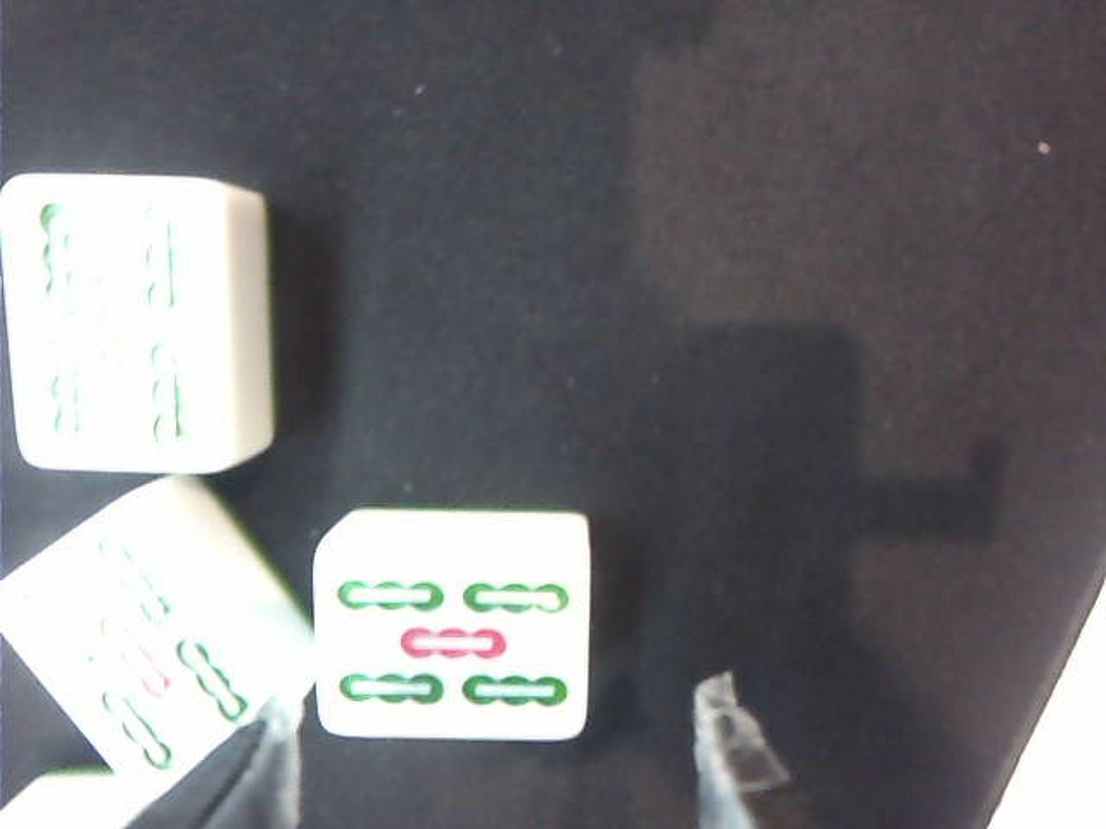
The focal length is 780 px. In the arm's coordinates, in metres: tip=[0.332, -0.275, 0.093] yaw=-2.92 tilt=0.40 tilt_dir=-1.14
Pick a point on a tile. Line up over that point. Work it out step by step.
Tile: pixel (455, 622)
Where the gripper would land: (532, 615)
Gap right in the picture ~ -0.014 m
Gap up in the picture ~ -0.001 m
Picture right, in the arm's axes = (cos(yaw), sin(yaw)) = (cos(-2.92), sin(-2.92)) = (-0.976, -0.220)
Picture up, in the arm's axes = (-sin(yaw), cos(yaw)) = (0.220, -0.976)
Move = gap right * picture right + gap up * picture up = -0.014 * (-0.976, -0.220) + (-0.001) * (0.220, -0.976) = (0.013, 0.004) m
Goal = tip + move = (0.332, -0.275) + (0.013, 0.004) = (0.345, -0.271) m
Length of the move = sqrt(0.013**2 + 0.004**2) = 0.014 m
Lined up to begin with (within 0.02 m)? 0.014 < 0.02, so yes
